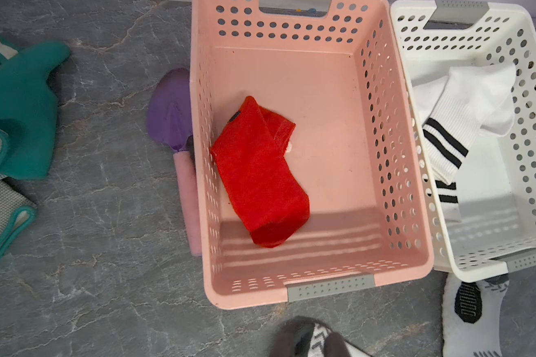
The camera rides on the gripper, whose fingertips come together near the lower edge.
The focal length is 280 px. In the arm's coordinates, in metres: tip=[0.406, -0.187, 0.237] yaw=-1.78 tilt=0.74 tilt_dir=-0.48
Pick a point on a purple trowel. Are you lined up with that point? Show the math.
Purple trowel: at (170, 131)
Where the gripper would land, going straight down: (264, 303)
Error right in the picture ≈ -0.098 m
Error up in the picture ≈ 0.158 m
Picture right, in the arm's axes = (cos(yaw), sin(yaw)) = (cos(-1.78), sin(-1.78)) = (-0.208, -0.978)
Picture up, in the arm's axes = (-sin(yaw), cos(yaw)) = (0.978, -0.208)
Move = error right · picture right + error up · picture up = -0.098 · (-0.208, -0.978) + 0.158 · (0.978, -0.208) = (0.175, 0.063) m
Goal = tip + move = (0.406, -0.187) + (0.175, 0.063) = (0.581, -0.124) m
Distance to move = √(0.175² + 0.063²) = 0.186 m
Lined up (within 0.02 m)? 0.186 ≥ 0.02, so no
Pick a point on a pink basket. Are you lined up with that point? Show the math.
Pink basket: at (318, 68)
Where the gripper would land, going straight down: (264, 303)
Error right in the picture ≈ 0.070 m
Error up in the picture ≈ 0.268 m
Picture right, in the arm's axes = (cos(yaw), sin(yaw)) = (cos(-1.78), sin(-1.78)) = (-0.208, -0.978)
Picture up, in the arm's axes = (-sin(yaw), cos(yaw)) = (0.978, -0.208)
Move = error right · picture right + error up · picture up = 0.070 · (-0.208, -0.978) + 0.268 · (0.978, -0.208) = (0.248, -0.124) m
Goal = tip + move = (0.406, -0.187) + (0.248, -0.124) = (0.654, -0.311) m
Distance to move = √(0.248² + (-0.124)²) = 0.277 m
Lined up (within 0.02 m)? 0.277 ≥ 0.02, so no
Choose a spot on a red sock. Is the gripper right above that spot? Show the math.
Red sock: at (269, 199)
Where the gripper would land, going straight down: (264, 303)
Error right in the picture ≈ 0.007 m
Error up in the picture ≈ 0.093 m
Picture right, in the arm's axes = (cos(yaw), sin(yaw)) = (cos(-1.78), sin(-1.78)) = (-0.208, -0.978)
Picture up, in the arm's axes = (-sin(yaw), cos(yaw)) = (0.978, -0.208)
Move = error right · picture right + error up · picture up = 0.007 · (-0.208, -0.978) + 0.093 · (0.978, -0.208) = (0.089, -0.026) m
Goal = tip + move = (0.406, -0.187) + (0.089, -0.026) = (0.495, -0.213) m
Distance to move = √(0.089² + (-0.026)²) = 0.093 m
Lined up (within 0.02 m)? 0.093 ≥ 0.02, so no
